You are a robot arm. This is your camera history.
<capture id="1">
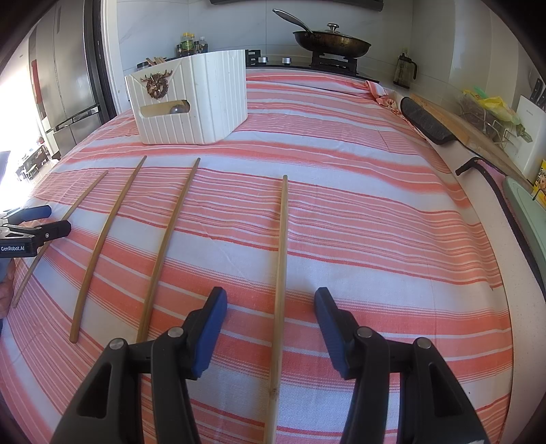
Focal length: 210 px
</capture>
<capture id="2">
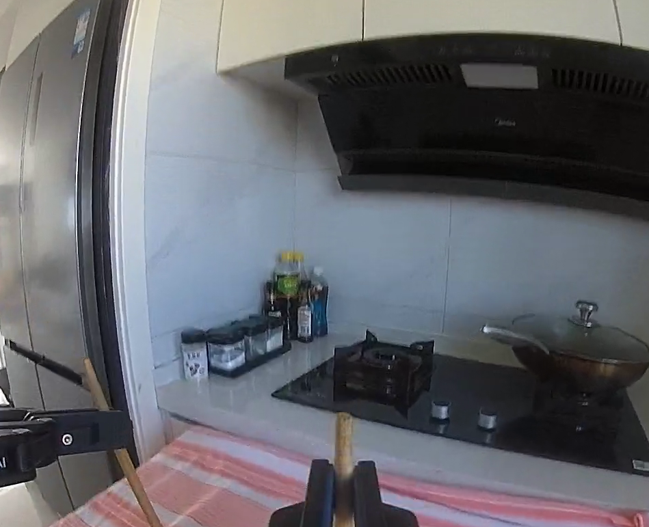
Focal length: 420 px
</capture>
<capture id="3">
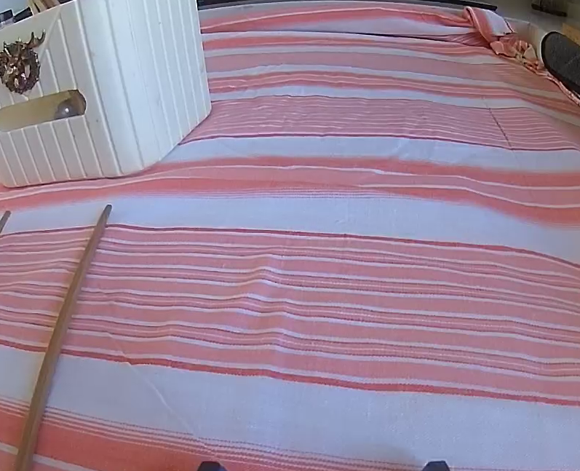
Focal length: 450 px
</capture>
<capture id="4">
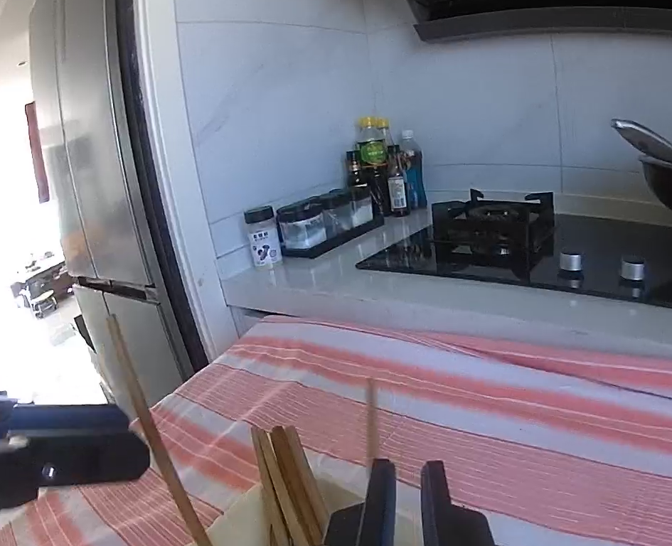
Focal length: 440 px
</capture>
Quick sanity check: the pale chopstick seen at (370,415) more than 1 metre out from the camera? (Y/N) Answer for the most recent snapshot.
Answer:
N.
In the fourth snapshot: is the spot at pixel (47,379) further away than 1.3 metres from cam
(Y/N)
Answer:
Y.
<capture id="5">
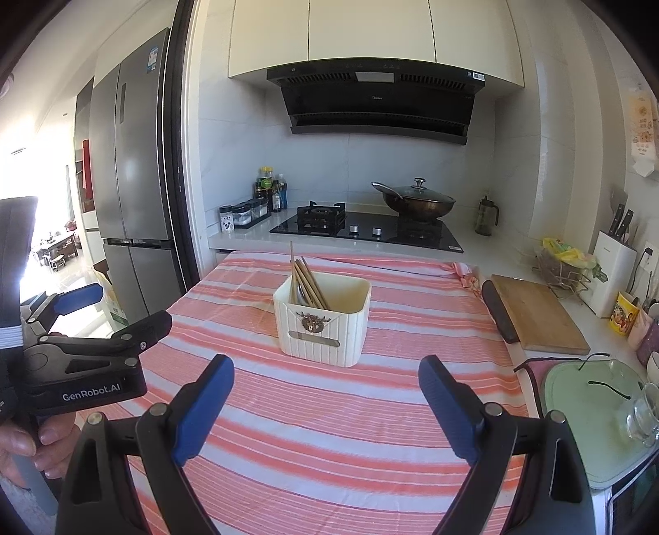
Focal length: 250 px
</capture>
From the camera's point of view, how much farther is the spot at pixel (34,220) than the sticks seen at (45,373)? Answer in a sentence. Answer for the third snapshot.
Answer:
From the viewpoint, the spot at pixel (34,220) is farther than the sticks seen at (45,373) by approximately 0.101 metres.
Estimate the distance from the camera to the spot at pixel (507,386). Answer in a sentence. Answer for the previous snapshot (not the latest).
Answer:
Judging by eye, the spot at pixel (507,386) is 0.414 metres from the camera.
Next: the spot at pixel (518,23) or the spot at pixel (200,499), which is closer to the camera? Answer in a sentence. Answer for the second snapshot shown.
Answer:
In the comparison between the spot at pixel (518,23) and the spot at pixel (200,499), the closer to the camera is the spot at pixel (200,499).
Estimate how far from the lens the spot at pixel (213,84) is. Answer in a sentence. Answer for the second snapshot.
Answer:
From where the picture was taken, the spot at pixel (213,84) is about 0.956 metres away.
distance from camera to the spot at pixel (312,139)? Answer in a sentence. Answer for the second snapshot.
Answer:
The camera's distance to the spot at pixel (312,139) comes out to 1.283 metres.
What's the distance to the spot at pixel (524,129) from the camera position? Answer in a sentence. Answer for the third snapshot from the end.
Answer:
The spot at pixel (524,129) appears at a camera distance of 0.293 metres.
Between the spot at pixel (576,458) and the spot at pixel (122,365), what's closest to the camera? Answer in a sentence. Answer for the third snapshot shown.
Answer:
Measured from the camera, the closer of the spot at pixel (576,458) and the spot at pixel (122,365) is the spot at pixel (576,458).
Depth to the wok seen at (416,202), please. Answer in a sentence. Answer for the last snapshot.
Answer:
From the lens, the wok seen at (416,202) is about 0.871 metres away.
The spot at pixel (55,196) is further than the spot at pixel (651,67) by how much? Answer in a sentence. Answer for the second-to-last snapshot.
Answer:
Along the optical axis, the spot at pixel (55,196) is offset behind the spot at pixel (651,67) by 0.603 metres.
